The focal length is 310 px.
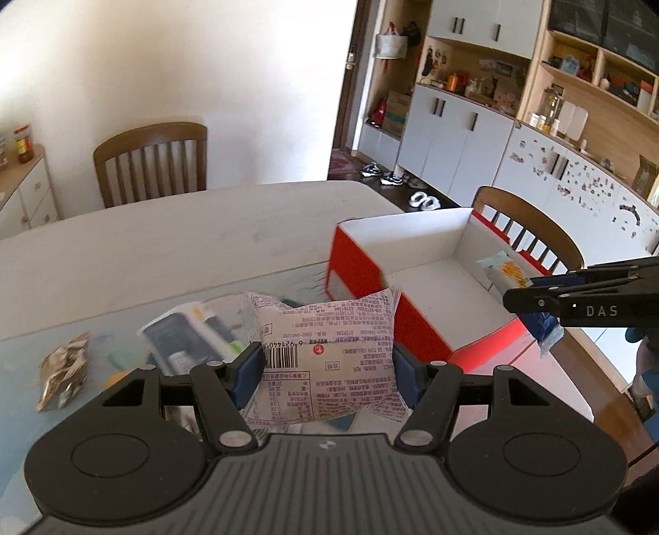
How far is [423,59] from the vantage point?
200.0 centimetres

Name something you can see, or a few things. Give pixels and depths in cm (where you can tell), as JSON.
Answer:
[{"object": "crumpled foil wrapper", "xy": [61, 370]}, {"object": "puffy white snack bag", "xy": [325, 350], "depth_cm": 13.6}]

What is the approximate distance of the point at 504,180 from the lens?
1763 millimetres

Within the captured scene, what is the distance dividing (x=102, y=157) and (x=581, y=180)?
2.286 m

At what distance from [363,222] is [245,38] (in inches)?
39.83

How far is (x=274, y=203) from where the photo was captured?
60.8cm

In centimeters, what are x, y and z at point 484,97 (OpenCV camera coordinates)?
(118.8, -135.8, 182.3)

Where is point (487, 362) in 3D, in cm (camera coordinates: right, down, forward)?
(22.1, 11.6, 37.5)

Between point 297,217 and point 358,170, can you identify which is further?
point 358,170

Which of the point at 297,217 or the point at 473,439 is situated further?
the point at 297,217

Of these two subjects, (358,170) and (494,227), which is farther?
(358,170)

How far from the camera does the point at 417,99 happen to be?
7.192 feet

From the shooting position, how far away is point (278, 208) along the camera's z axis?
0.592 m

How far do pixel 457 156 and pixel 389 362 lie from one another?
2.332 meters

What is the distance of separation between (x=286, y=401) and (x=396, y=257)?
367 millimetres

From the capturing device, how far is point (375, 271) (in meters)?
0.324

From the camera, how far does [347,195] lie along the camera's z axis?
0.686m

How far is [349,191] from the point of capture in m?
0.697
